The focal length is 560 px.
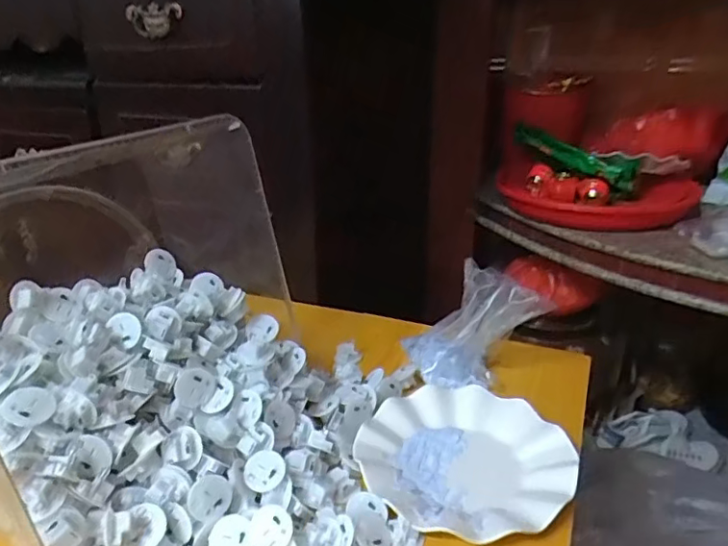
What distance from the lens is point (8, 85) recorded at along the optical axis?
36.85 inches

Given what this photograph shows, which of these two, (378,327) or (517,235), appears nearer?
(378,327)

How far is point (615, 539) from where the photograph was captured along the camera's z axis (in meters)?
0.88

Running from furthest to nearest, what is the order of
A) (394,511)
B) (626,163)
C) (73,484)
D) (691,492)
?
(626,163) → (691,492) → (394,511) → (73,484)

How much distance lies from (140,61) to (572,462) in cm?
81.4

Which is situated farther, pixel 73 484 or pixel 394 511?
pixel 394 511

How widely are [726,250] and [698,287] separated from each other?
63 mm

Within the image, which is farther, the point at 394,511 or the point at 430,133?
the point at 430,133

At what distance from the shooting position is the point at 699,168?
1.11 m

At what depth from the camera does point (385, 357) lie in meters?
0.83

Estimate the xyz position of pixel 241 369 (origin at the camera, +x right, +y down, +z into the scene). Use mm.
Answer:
(-114, 90, 523)

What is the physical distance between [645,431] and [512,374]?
701 millimetres

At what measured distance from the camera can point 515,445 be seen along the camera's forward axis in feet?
1.71

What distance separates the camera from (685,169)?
100.4 cm

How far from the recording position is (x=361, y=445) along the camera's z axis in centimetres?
50.1

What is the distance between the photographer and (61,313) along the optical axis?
489 mm

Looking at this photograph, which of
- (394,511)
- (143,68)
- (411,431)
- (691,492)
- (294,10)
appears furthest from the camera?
(143,68)

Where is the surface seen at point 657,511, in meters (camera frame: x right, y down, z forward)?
(0.415, 0.338, 0.792)

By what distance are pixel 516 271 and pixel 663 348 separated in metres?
0.38

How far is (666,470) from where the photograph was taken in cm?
94.1

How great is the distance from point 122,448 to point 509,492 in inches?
12.30

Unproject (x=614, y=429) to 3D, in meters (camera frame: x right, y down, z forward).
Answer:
(0.528, 0.330, 1.181)

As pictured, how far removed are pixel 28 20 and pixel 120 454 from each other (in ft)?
2.47
